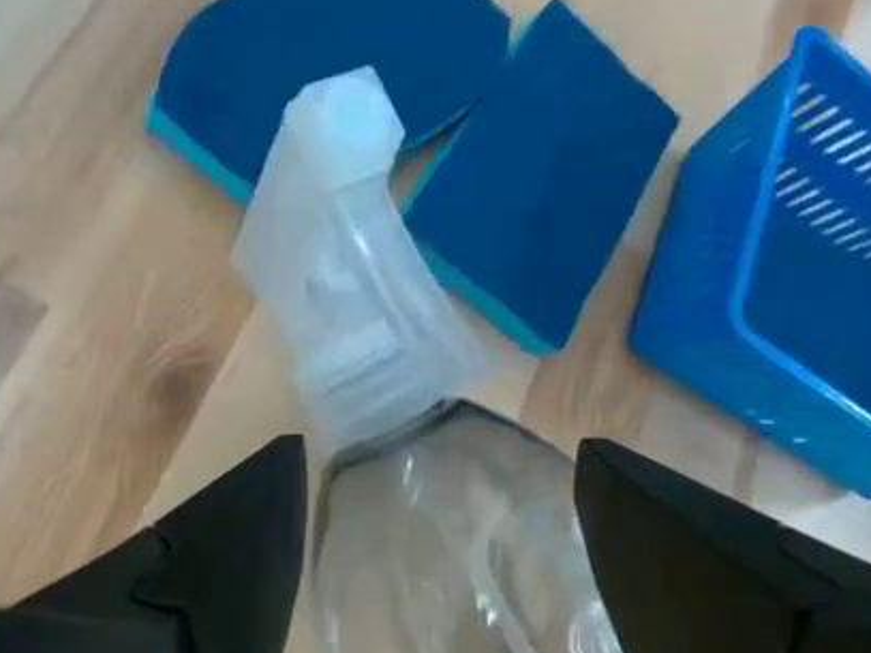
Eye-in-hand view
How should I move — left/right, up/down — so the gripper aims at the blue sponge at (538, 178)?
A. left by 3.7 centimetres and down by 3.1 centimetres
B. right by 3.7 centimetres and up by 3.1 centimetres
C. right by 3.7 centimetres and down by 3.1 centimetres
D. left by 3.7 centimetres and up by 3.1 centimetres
B. right by 3.7 centimetres and up by 3.1 centimetres
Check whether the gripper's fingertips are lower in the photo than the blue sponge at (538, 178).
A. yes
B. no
A. yes
